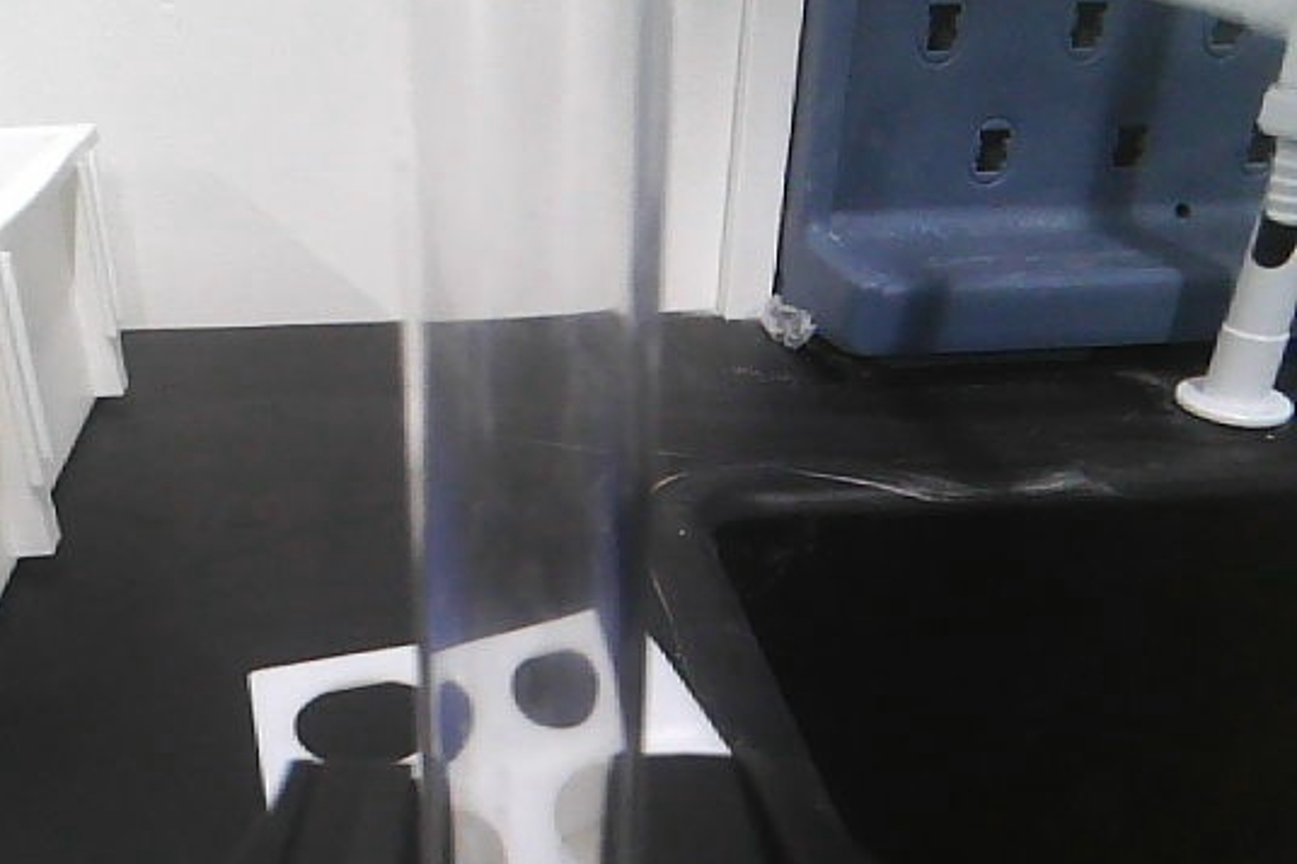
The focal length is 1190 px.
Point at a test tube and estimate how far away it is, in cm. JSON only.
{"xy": [535, 73], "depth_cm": 8.3}
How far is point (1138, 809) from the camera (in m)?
0.532
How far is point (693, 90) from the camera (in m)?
0.578
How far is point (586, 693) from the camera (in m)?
0.097
